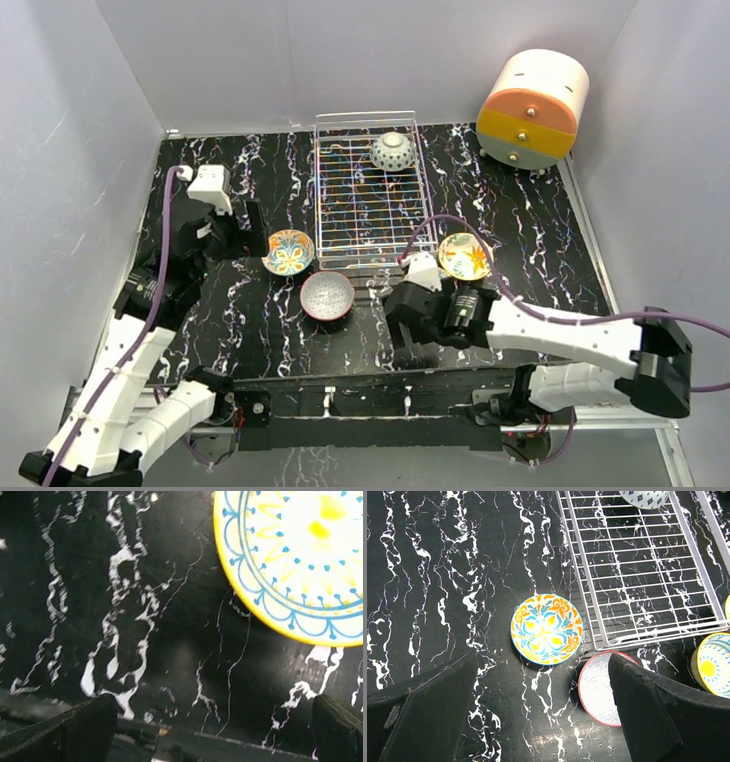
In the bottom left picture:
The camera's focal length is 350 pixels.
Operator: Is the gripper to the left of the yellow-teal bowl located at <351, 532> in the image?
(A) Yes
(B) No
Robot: A
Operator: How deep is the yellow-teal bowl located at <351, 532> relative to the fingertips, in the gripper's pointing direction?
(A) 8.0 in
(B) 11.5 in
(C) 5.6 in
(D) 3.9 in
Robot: D
